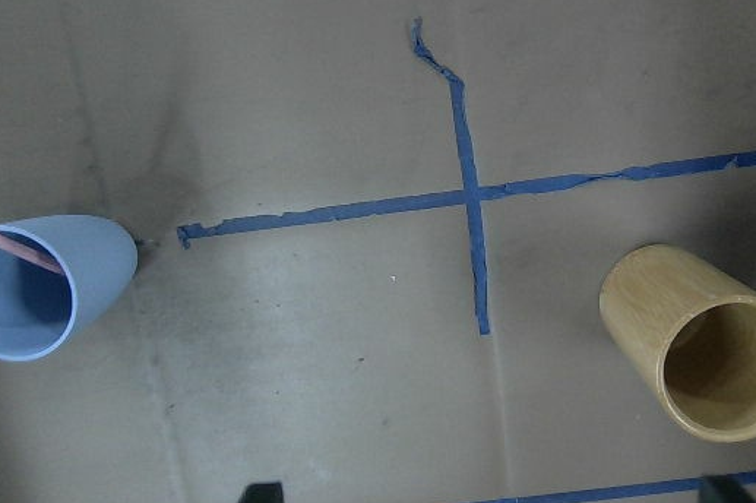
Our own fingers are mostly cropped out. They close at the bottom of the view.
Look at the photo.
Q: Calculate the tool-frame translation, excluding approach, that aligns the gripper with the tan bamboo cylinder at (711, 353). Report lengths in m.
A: right by 0.168 / down by 0.037
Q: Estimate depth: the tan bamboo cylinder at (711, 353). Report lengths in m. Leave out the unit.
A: 0.447
